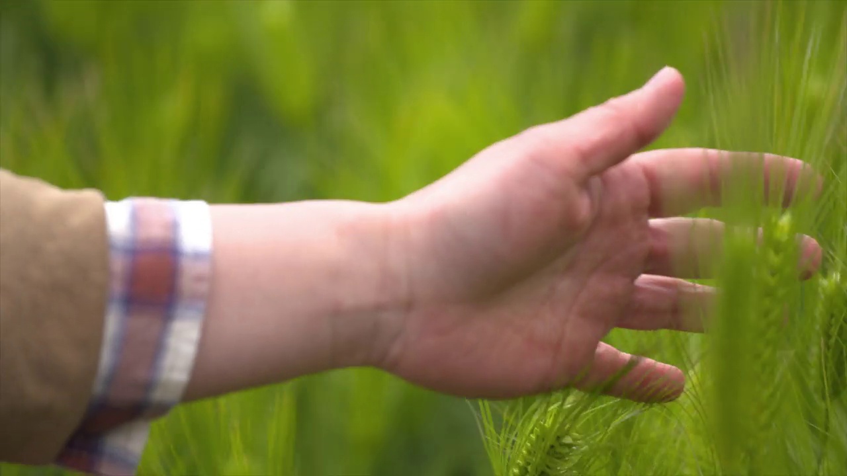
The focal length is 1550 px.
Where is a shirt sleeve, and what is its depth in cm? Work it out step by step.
Pixel: (143, 328)
Opposite edges: (108, 473), (176, 201)
Span in the image = sqrt((176 - 108)^2 + (473 - 201)^2) = 280 px
True span: about 11.0 cm
Depth = focal length * true span / span in the image = 1550 * 11.0 / 280 = 60.9 cm
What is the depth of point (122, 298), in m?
0.60
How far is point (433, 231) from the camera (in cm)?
63.8
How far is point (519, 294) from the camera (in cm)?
65.8
